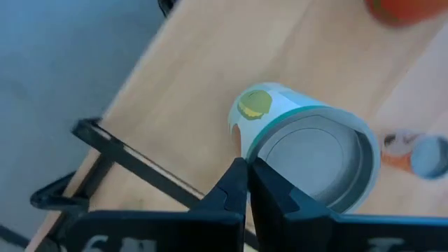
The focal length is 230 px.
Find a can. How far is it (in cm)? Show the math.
Location: (414, 150)
Edge pixels: (411, 173), (419, 133)
Apparent size = sqrt((419 - 411)^2 + (173 - 133)^2) = 41 px
Real size ≈ 5.8 cm
Depth = focal length * real size / apparent size = 230 * 5.8 / 41 = 32.5 cm
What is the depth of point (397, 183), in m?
0.371
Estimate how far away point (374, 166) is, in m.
0.119
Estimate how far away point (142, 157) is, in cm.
19.3
